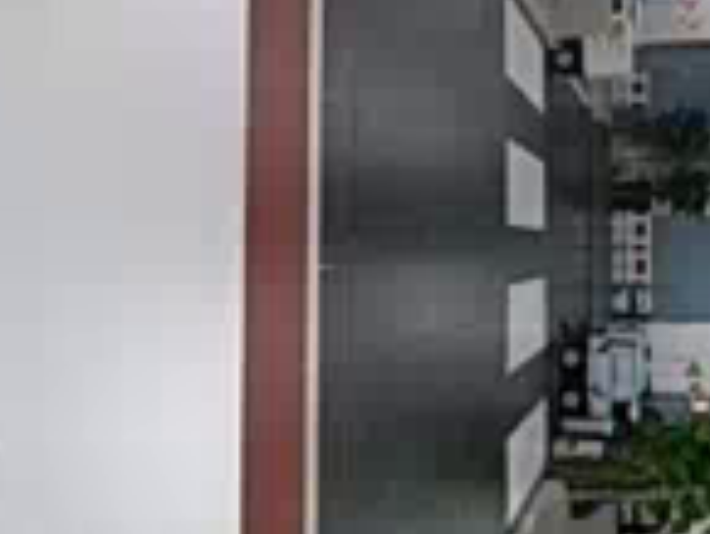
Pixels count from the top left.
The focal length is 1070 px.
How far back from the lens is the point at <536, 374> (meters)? That's 7.751 m.
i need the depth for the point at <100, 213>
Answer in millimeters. Approximately 427 mm.
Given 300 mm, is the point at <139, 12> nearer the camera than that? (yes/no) no
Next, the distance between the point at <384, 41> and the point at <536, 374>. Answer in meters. I'd say 4.371 m.
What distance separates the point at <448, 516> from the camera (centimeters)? The point at <448, 516> sits about 499.3 cm away.
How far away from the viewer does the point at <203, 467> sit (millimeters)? Close to 522 mm.
